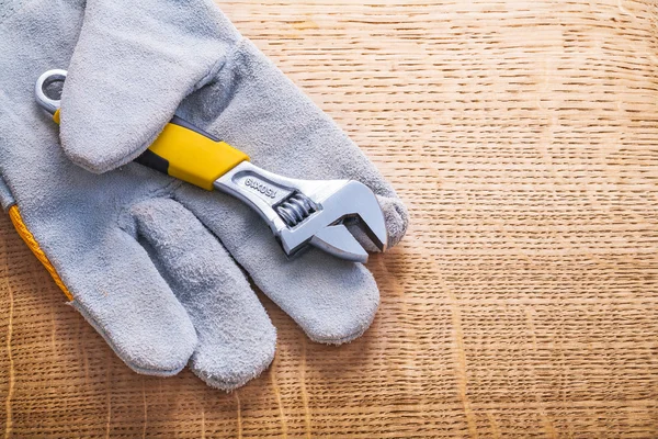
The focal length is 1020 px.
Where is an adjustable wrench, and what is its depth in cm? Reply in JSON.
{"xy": [259, 188], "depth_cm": 43.8}
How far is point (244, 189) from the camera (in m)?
0.437
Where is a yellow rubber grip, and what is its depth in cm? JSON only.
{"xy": [189, 155], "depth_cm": 43.5}
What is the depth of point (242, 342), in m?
0.424
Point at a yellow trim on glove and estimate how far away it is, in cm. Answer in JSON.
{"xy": [36, 248], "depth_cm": 43.3}
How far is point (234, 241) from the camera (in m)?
0.440
